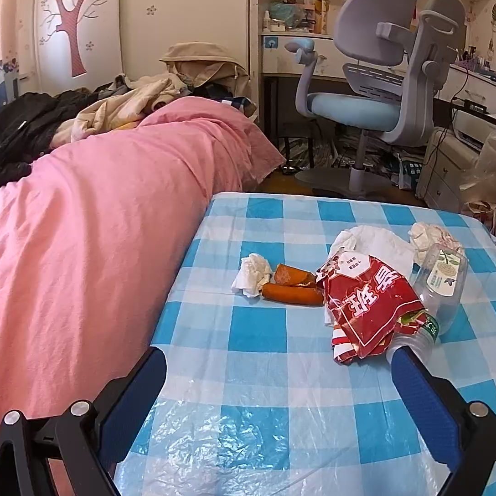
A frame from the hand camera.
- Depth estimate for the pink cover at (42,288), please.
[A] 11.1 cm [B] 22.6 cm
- [B] 22.6 cm
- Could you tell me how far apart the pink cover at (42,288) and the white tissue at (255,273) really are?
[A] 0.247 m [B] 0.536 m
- [A] 0.247 m
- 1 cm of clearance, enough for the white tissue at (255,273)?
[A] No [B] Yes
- [A] No
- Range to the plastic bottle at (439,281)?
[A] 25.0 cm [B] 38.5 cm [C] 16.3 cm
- [A] 25.0 cm
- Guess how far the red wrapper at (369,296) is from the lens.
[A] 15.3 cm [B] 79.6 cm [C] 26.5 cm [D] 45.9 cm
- [C] 26.5 cm
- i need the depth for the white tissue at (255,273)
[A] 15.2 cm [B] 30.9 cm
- [B] 30.9 cm
